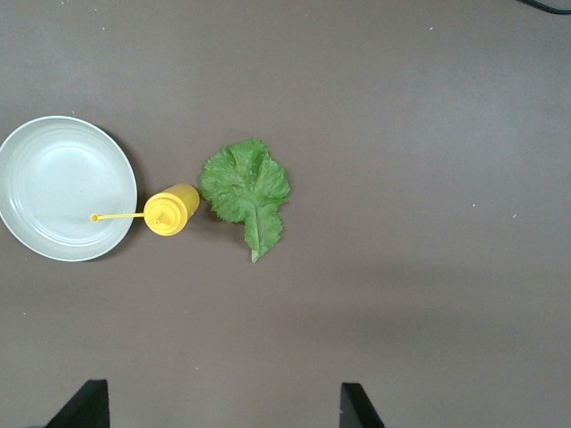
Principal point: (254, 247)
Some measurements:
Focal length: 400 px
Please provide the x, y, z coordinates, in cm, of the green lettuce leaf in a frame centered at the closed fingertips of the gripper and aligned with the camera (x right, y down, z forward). (-0.1, -14.1, 39.0)
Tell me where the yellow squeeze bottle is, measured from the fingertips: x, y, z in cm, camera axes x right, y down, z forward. (-7.8, -9.9, 25.5)
